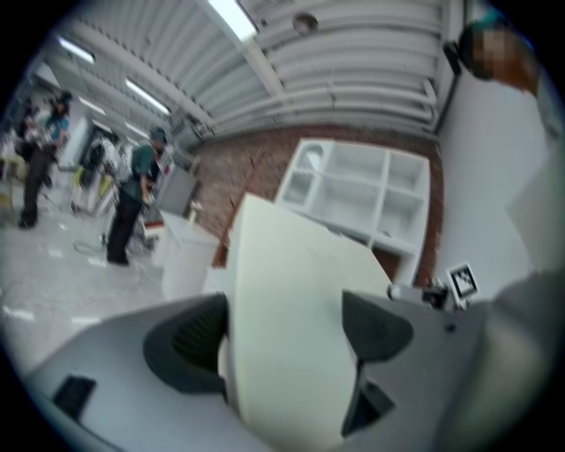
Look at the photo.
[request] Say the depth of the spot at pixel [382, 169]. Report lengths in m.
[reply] 0.79
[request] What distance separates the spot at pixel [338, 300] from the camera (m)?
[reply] 0.08
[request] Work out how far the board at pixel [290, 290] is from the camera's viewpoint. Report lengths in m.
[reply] 0.07
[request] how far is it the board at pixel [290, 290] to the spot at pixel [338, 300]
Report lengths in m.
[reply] 0.04
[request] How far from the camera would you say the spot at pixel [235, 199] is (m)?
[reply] 1.69
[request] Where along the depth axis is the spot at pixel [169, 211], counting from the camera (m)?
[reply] 1.90
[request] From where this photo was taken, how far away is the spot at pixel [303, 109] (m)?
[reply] 1.27
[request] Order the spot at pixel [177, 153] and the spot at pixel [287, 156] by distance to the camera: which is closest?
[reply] spot at pixel [287, 156]
